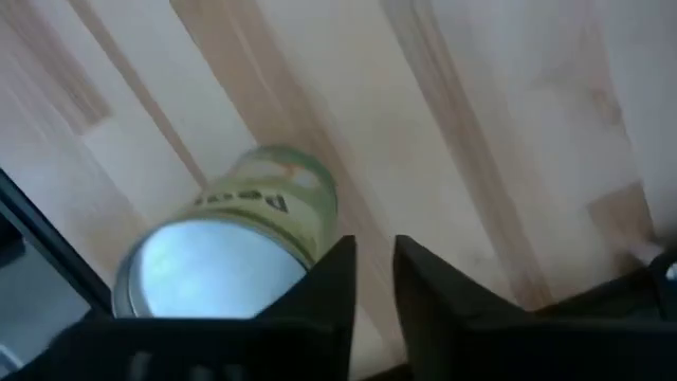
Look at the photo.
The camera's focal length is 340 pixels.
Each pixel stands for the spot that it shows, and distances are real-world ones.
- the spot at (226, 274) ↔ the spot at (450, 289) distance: 0.067 m
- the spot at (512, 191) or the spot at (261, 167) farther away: the spot at (512, 191)
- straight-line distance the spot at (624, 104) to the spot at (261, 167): 0.182 m
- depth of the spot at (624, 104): 0.172 m
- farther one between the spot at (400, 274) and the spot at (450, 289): the spot at (400, 274)
